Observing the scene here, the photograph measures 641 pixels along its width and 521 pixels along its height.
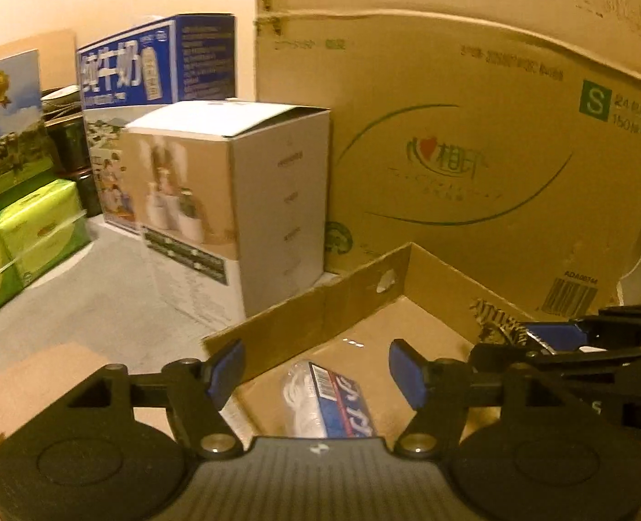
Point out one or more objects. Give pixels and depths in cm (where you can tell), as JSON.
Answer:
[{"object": "white product box", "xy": [236, 200], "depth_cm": 21.0}, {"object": "low open cardboard tray", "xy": [328, 302], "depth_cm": 26.6}, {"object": "blue-and-white packet", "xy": [332, 397]}, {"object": "large brown carton", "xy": [487, 146], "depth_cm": 24.2}]

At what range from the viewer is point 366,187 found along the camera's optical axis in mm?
311

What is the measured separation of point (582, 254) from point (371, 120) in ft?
0.755

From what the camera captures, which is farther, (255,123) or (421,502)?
(255,123)

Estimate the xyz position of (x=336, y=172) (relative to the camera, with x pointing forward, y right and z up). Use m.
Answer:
(0.316, 0.015, 0.084)

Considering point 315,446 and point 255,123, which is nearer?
point 315,446

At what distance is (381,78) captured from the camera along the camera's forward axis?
0.252m

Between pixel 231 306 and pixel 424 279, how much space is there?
17.8 cm

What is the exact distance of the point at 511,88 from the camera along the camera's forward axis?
0.686ft

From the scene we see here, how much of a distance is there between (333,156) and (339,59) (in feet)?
0.303

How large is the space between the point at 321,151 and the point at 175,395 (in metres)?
0.253

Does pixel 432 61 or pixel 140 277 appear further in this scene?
pixel 140 277

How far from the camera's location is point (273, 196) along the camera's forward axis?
0.246 metres

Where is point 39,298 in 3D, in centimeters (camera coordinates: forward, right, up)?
(30.7, -34.1, -4.6)

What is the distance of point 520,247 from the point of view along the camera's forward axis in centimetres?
27.1

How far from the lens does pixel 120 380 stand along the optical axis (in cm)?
7.8

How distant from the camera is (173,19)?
23.8 centimetres

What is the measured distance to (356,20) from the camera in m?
0.233
